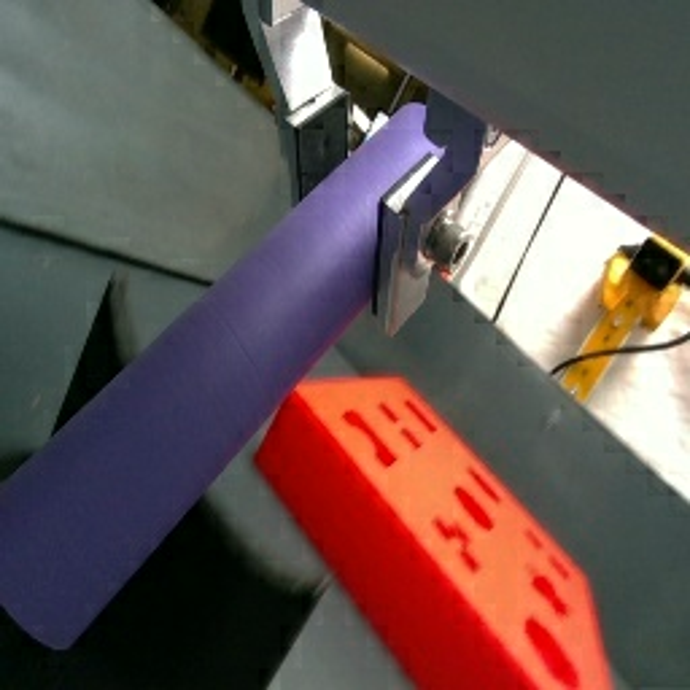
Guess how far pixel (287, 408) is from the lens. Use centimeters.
About 27.1 centimeters.
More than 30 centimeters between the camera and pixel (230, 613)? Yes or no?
No.
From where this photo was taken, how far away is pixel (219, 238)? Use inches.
That's 18.4 inches.
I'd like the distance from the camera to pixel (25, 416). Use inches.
7.6 inches or so.
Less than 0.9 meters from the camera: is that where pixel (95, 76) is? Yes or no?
Yes.
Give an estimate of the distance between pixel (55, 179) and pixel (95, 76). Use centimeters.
My estimate is 8.8 centimeters.
